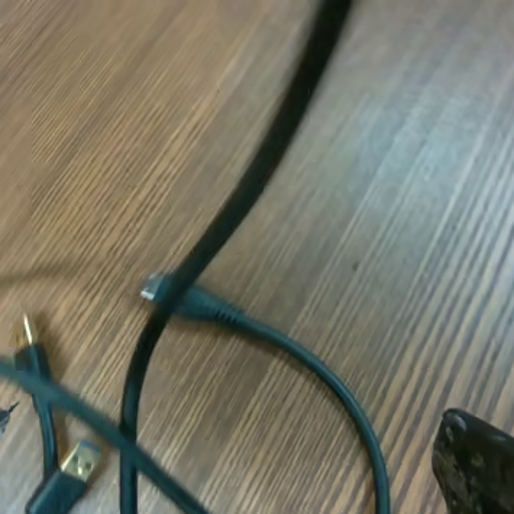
Input: Required end-effector translation to the gold USB plug located at (76,465)?
1. left by 0.058 metres, up by 0.088 metres, forward by 0.065 metres
2. right by 0.058 metres, down by 0.088 metres, forward by 0.065 metres
3. right by 0.058 metres, up by 0.088 metres, forward by 0.065 metres
4. left by 0.058 metres, down by 0.088 metres, forward by 0.065 metres
Output: 4. left by 0.058 metres, down by 0.088 metres, forward by 0.065 metres
Input: How far does the hand need to go straight ahead to be even with the small jack plug located at (26,339)?
1. 0.102 metres
2. 0.069 metres
Output: 1. 0.102 metres
Input: Looking at the image, how far left or right of the fingertips is the small jack plug located at (26,339)?
1. left by 0.085 metres
2. right by 0.085 metres
Output: 1. left by 0.085 metres
